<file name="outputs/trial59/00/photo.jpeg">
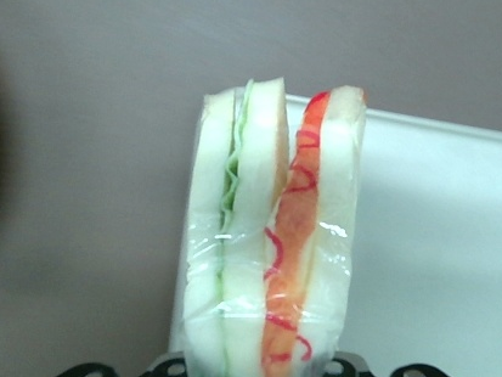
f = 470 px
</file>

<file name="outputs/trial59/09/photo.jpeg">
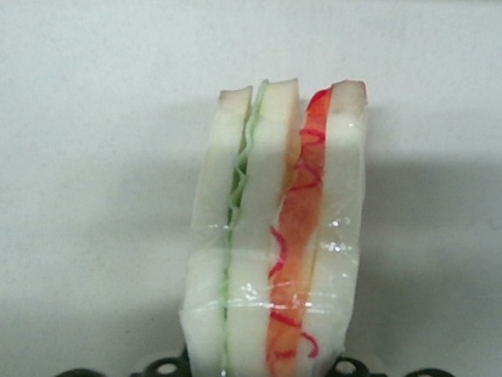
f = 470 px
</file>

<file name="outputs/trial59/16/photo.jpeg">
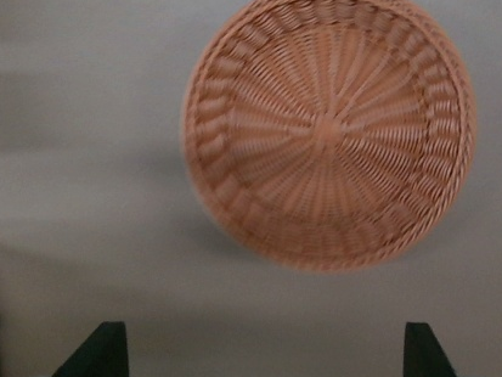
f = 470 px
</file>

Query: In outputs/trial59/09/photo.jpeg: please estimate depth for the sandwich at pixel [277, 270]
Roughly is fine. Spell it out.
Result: twelve centimetres
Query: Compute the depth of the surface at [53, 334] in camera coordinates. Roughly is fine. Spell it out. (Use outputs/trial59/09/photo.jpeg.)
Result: twenty-two centimetres
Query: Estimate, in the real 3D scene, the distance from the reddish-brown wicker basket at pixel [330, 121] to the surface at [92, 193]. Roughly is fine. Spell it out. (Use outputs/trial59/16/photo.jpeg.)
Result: twenty-eight centimetres
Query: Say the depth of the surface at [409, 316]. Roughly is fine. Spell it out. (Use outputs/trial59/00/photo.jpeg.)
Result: thirty-seven centimetres
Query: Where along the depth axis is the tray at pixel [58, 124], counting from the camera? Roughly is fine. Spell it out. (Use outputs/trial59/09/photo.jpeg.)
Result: twenty centimetres
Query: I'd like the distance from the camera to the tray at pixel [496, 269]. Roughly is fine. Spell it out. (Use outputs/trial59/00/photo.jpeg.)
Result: thirty-six centimetres
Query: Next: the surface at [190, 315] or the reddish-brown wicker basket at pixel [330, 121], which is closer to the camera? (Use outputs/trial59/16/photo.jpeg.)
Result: the reddish-brown wicker basket at pixel [330, 121]
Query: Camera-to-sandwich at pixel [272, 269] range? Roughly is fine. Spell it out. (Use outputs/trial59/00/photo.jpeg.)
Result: eleven centimetres
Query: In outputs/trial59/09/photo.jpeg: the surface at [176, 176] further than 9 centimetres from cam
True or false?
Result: true
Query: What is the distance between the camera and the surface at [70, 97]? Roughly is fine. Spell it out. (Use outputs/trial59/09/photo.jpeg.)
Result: twenty centimetres
